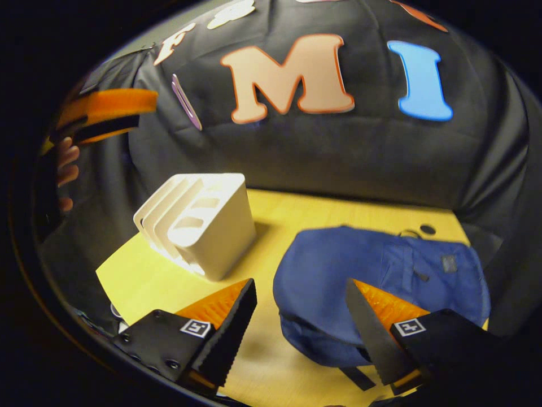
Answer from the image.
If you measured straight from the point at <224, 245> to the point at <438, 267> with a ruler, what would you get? 43.1 centimeters
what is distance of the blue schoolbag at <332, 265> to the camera 27.0 centimeters
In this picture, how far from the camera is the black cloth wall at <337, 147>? 44.4 centimeters
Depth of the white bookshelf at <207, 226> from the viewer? 30.3 centimeters
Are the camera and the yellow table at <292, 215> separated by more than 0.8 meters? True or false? false
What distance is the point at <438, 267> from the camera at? 20.4 centimeters
